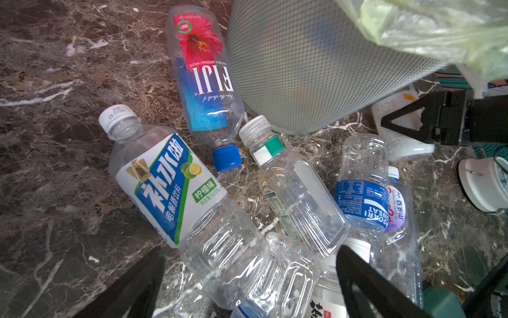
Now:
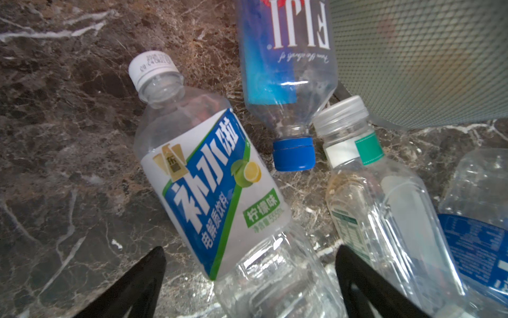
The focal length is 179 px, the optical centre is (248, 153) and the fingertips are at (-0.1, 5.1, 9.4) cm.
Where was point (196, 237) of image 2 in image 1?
[162, 215]
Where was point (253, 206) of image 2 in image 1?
[198, 189]
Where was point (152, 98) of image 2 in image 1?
[118, 136]
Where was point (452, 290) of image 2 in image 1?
[341, 227]
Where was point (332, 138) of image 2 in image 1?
[252, 144]
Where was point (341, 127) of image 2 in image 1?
[255, 135]
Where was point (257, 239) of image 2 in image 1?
[203, 209]
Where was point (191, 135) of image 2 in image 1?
[151, 152]
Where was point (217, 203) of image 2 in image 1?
[174, 191]
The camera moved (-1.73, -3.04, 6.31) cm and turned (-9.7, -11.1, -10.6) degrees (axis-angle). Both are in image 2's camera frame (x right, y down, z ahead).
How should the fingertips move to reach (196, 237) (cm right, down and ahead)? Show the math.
Same point in image 1: (162, 215)
Lens distortion: small
Corrected for the turn = (162, 215) rotated by (9.7, 11.1, 10.6) degrees = (197, 168)
Disparity in y = 168 - 237 = -69 px
Pixels from centre = 168 - 153 = 15 px
Depth = (focal length · move down - pixels from centre · move ahead) / disparity = (179 · (-3.04) - 15 · 6.31) / (-69) = (-544.16 - 94.65) / (-69) = -638.81 / (-69) = 9.3 cm
Right of the camera ≈ -2.7 cm
Down from the camera ≈ 4.1 cm
Offset = (right, down, depth) - fingertips = (-2.7, 4.1, 9.3) - (-0.1, 5.1, 9.4) = (-2.6, -1.0, -0.1) cm
Between the fingers? maybe
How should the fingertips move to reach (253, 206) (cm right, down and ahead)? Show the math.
Same point in image 1: (198, 189)
Lens distortion: small
Corrected for the turn = (198, 189) rotated by (9.7, 11.1, 10.6) degrees = (232, 151)
Disparity in y = 151 - 206 = -55 px
Pixels from centre = 151 - 153 = -2 px
Depth = (focal length · move down - pixels from centre · move ahead) / disparity = (179 · (-3.04) - (-2) · 6.31) / (-55) = (-544.16 - (-12.62)) / (-55) = -531.54 / (-55) = 9.7 cm
Right of the camera ≈ 0.2 cm
Down from the camera ≈ 2.7 cm
Offset = (right, down, depth) - fingertips = (0.2, 2.7, 9.7) - (-0.1, 5.1, 9.4) = (0.3, -2.4, 0.3) cm
Between the fingers? no
